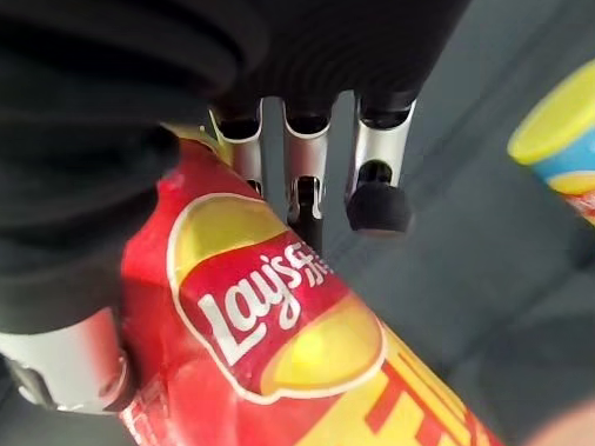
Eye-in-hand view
the surface at x=446, y=238 distance to camera (centimetres): 41.9
the surface at x=422, y=73 depth from viewpoint (centimetres): 9.3
dist the surface at x=422, y=73 to the surface at x=477, y=348 (centimetres): 43.7
farther of the surface at x=477, y=348 and the surface at x=546, y=50: surface at x=477, y=348
